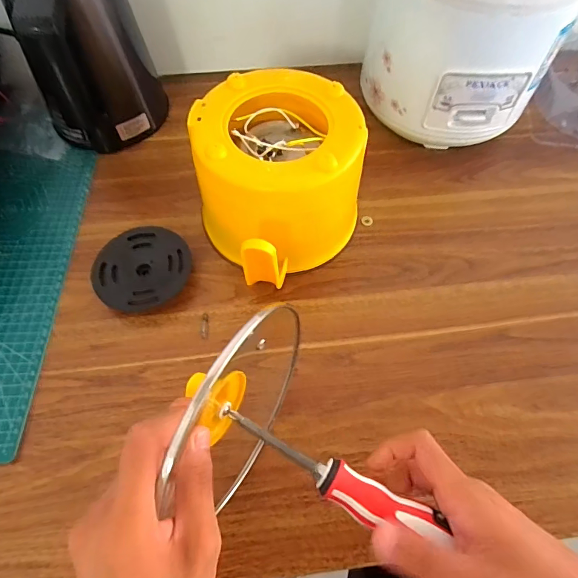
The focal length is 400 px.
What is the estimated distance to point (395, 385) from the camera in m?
0.361

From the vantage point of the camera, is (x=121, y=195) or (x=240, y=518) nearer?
(x=240, y=518)

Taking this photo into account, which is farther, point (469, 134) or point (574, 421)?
point (469, 134)

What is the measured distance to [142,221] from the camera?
450mm

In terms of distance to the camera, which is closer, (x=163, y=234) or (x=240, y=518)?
(x=240, y=518)

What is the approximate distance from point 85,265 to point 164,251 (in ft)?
0.283

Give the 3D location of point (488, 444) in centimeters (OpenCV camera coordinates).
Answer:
(16.6, 13.0, 33.7)

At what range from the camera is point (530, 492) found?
0.319 m

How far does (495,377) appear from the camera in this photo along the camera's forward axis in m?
0.364

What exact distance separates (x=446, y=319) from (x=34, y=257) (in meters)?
0.426

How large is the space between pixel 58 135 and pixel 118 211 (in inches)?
6.11

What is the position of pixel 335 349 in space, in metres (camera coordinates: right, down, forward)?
(0.044, 0.056, 0.378)

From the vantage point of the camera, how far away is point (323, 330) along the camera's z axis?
386mm

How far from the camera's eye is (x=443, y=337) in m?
0.384

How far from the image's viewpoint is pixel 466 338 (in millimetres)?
383

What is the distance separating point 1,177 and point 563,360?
0.640m

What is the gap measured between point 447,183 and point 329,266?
188 millimetres

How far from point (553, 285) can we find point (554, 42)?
0.777 ft

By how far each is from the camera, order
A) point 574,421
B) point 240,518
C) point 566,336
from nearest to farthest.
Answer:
point 240,518 < point 574,421 < point 566,336

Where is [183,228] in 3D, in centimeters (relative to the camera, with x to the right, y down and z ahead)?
(-11.6, -6.6, 44.4)

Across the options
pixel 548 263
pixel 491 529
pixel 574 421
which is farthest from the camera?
pixel 548 263

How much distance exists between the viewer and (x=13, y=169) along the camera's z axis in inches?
19.25

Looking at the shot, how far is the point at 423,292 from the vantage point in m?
0.408
